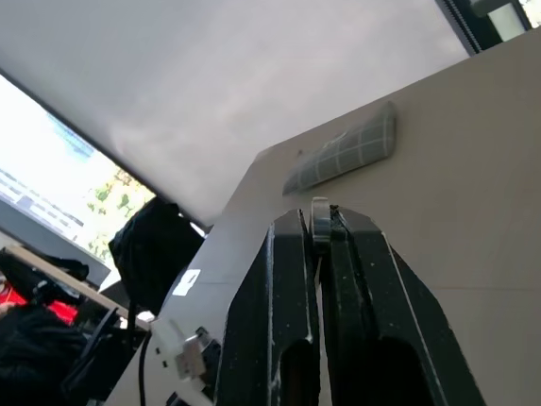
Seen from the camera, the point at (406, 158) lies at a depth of 20 in.
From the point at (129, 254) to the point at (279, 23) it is 36 in.
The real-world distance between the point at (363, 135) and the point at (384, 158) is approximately 2 in.
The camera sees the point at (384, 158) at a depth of 21 in.
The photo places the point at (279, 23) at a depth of 34 in.
